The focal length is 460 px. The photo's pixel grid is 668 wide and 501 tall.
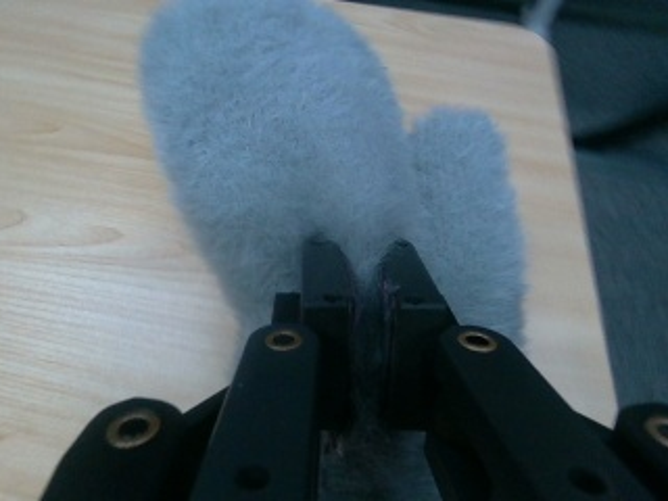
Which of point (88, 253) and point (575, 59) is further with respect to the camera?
point (575, 59)

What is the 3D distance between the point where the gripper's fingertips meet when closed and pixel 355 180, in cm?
2.5

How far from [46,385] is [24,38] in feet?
0.86

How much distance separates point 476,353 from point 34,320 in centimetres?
19.0

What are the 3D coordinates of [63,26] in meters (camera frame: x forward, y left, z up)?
(0.315, 0.196, 0.162)

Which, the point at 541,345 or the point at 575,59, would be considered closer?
the point at 541,345

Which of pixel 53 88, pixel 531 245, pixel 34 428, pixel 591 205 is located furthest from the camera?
pixel 591 205

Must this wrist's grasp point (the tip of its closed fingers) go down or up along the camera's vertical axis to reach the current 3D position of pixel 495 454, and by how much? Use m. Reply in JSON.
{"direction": "down", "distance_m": 0.017}

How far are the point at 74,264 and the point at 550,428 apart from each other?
0.685 ft

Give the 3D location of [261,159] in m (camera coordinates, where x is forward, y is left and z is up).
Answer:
(0.109, 0.018, 0.022)

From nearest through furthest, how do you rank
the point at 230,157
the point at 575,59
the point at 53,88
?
the point at 230,157, the point at 53,88, the point at 575,59

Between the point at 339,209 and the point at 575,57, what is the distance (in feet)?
5.40

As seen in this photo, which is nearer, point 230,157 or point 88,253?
point 230,157

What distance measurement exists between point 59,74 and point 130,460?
31.2 centimetres

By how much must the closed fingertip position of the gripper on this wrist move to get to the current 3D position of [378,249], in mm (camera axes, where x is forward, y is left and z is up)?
(-15, -7, 7)

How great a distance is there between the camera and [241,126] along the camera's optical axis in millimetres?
115

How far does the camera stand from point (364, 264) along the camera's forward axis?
0.10 metres

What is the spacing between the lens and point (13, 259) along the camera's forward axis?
20.1cm

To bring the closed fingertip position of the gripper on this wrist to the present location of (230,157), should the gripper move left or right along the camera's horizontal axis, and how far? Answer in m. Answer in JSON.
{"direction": "left", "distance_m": 0.028}

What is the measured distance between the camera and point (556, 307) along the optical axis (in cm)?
21.2

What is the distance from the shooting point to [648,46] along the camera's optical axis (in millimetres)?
1514

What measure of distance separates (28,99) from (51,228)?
0.11m

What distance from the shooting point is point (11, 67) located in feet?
0.93

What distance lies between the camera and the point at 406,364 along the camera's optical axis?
0.256ft

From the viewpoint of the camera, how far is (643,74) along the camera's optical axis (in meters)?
1.42

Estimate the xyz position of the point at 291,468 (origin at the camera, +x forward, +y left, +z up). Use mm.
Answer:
(47, 5, -23)

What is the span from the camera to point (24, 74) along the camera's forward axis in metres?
0.28
